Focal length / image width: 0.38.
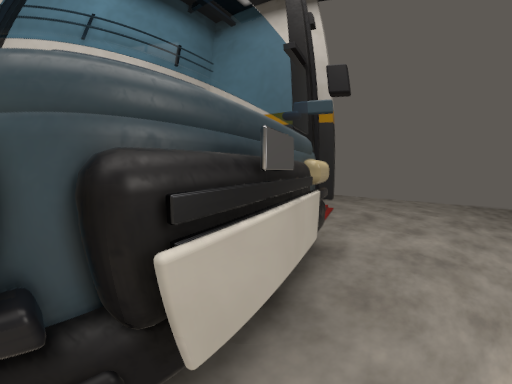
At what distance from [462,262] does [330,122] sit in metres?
3.077

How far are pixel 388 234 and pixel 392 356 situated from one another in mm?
1383

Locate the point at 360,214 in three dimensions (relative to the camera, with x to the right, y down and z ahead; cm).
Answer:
(136.9, 29.5, 227.2)

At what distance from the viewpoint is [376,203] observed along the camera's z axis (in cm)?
301.2

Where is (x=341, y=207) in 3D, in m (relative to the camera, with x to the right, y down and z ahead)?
(1.298, 0.235, 2.739)

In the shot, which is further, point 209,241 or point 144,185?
point 209,241

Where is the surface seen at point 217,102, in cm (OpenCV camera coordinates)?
(-9.2, -21.4, 42.3)

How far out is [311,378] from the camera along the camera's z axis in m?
0.350

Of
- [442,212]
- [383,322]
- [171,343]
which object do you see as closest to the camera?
[171,343]

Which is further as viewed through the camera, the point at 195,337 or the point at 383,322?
the point at 383,322

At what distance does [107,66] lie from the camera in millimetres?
194

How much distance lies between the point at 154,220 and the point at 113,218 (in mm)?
52

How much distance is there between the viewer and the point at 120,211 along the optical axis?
6.85 inches

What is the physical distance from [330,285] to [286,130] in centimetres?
77.3

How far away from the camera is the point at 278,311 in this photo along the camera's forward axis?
0.682 meters

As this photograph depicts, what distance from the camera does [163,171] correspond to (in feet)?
0.735

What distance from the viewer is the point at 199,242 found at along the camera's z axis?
0.224 meters

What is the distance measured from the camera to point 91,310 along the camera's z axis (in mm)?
182

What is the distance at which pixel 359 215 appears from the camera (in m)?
2.223

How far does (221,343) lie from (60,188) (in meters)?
0.344

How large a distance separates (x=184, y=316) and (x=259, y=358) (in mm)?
451

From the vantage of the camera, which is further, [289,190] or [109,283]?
[289,190]

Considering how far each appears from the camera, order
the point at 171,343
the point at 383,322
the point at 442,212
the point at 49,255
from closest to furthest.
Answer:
the point at 49,255 < the point at 171,343 < the point at 383,322 < the point at 442,212
